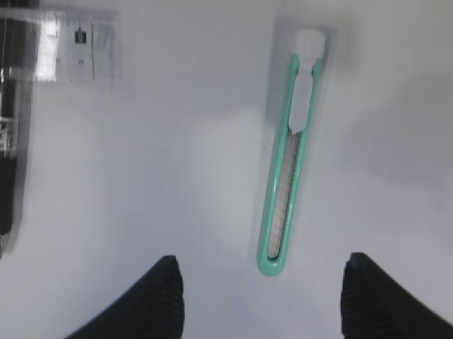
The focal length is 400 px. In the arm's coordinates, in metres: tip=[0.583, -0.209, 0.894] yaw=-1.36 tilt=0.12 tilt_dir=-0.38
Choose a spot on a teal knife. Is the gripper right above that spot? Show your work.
Teal knife: at (284, 172)
Going straight down, the gripper lands at: (244, 169)
Gap right in the image ≈ 0.021 m
Gap up in the image ≈ -0.001 m
Image right, in the arm's axes = (cos(yaw), sin(yaw)) = (cos(-1.36), sin(-1.36)) = (0.209, -0.978)
Image up, in the arm's axes = (-sin(yaw), cos(yaw)) = (0.978, 0.209)
Move = gap right × image right + gap up × image up = 0.021 × (0.209, -0.978) + (-0.001) × (0.978, 0.209) = (0.003, -0.021) m
Goal = tip + move = (0.583, -0.209) + (0.003, -0.021) = (0.586, -0.230) m
Length of the move = √(0.003² + (-0.021)²) = 0.021 m
Lined up (within 0.02 m)? 0.021 ≥ 0.02, so no
